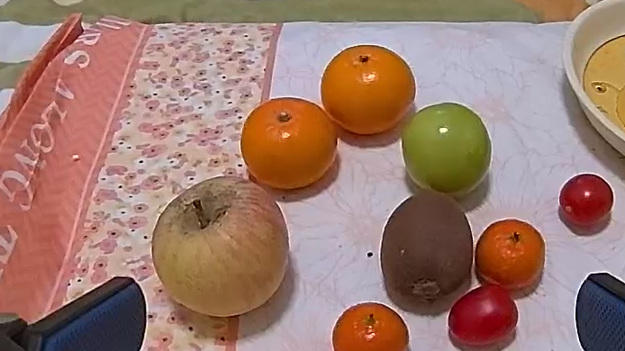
Would you mind estimating how wide the green apple is in cm? No need to be exact. -> 5
